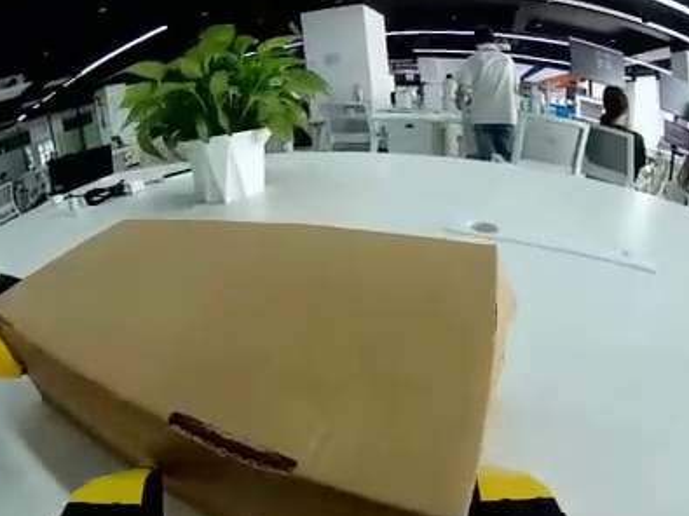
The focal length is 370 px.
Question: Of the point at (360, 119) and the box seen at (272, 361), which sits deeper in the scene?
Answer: The point at (360, 119) is further.

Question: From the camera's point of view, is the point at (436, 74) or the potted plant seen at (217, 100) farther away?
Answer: The point at (436, 74) is more distant.

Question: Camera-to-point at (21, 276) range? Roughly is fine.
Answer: Roughly 18 inches.

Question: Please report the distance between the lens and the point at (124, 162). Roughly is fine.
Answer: It's 183 inches away.

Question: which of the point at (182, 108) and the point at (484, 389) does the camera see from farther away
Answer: Probably the point at (182, 108).

